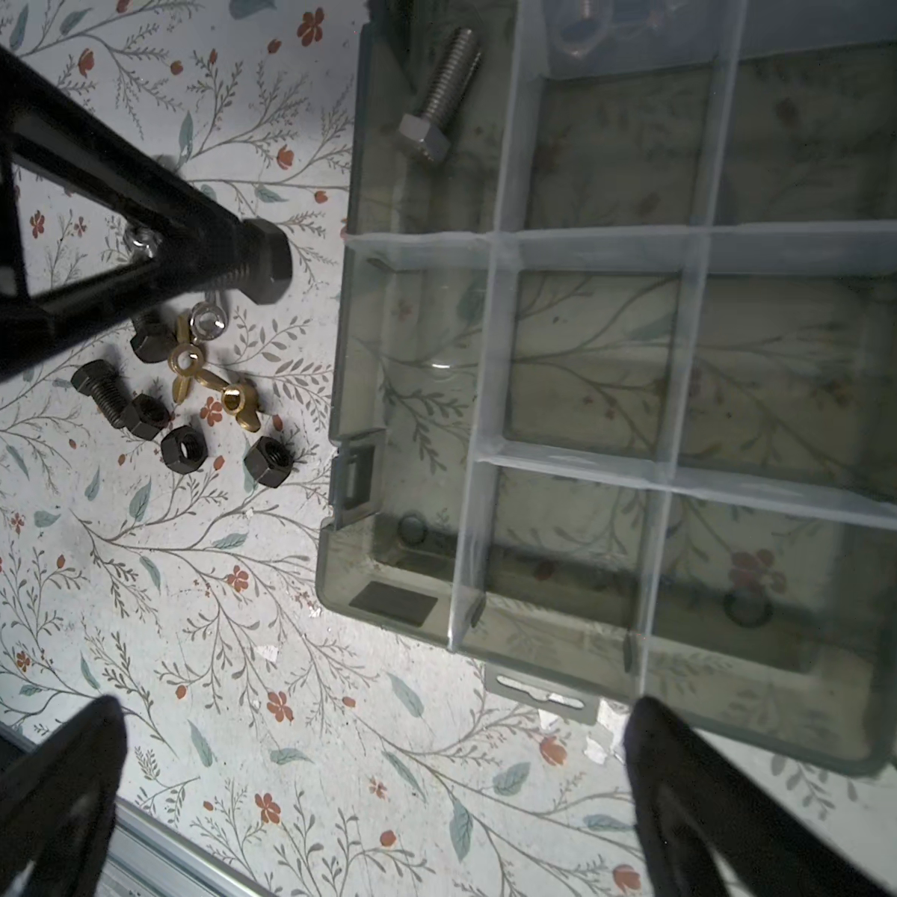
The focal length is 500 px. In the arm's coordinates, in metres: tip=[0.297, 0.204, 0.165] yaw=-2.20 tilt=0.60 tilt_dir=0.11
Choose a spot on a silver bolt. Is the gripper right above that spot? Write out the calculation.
Silver bolt: at (424, 141)
Spot straight below the gripper: (512, 542)
Gap right in the picture ~ -0.033 m
Gap up in the picture ~ 0.166 m
Picture right, in the arm's axes = (cos(yaw), sin(yaw)) = (cos(-2.20), sin(-2.20)) = (-0.589, -0.808)
Picture up, in the arm's axes = (-sin(yaw), cos(yaw)) = (0.808, -0.589)
Move = gap right * picture right + gap up * picture up = -0.033 * (-0.589, -0.808) + 0.166 * (0.808, -0.589) = (0.154, -0.071) m
Goal = tip + move = (0.297, 0.204) + (0.154, -0.071) = (0.451, 0.133) m
Length of the move = sqrt(0.154**2 + (-0.071)**2) = 0.170 m
Lined up (within 0.02 m)? 0.170 >= 0.02, so no
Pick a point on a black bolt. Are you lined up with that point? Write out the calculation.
Black bolt: at (96, 378)
Spot straight below the gripper: (512, 542)
Gap right in the picture ~ -0.254 m
Gap up in the picture ~ 0.079 m
Picture right, in the arm's axes = (cos(yaw), sin(yaw)) = (cos(-2.20), sin(-2.20)) = (-0.589, -0.808)
Picture up, in the arm's axes = (-sin(yaw), cos(yaw)) = (0.808, -0.589)
Move = gap right * picture right + gap up * picture up = -0.254 * (-0.589, -0.808) + 0.079 * (0.808, -0.589) = (0.213, 0.159) m
Goal = tip + move = (0.297, 0.204) + (0.213, 0.159) = (0.510, 0.363) m
Length of the move = sqrt(0.213**2 + 0.159**2) = 0.266 m
Lined up (within 0.02 m)? 0.266 >= 0.02, so no
